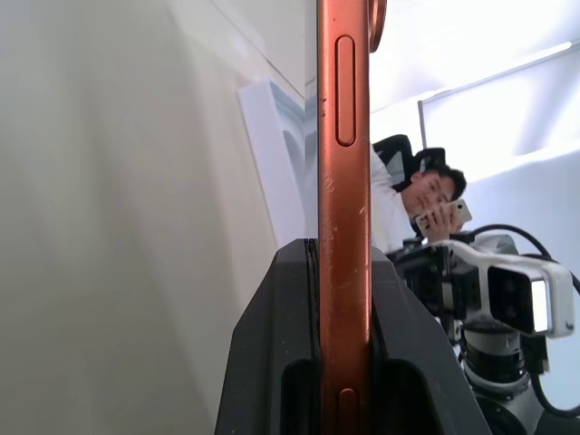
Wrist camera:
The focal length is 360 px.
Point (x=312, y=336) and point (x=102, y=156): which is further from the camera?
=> point (x=102, y=156)
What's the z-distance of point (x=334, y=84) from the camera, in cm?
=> ~6.5 cm
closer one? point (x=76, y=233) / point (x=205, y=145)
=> point (x=76, y=233)
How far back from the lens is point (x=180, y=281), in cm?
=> ~12.9 cm
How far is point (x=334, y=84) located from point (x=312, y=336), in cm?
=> ~4.6 cm
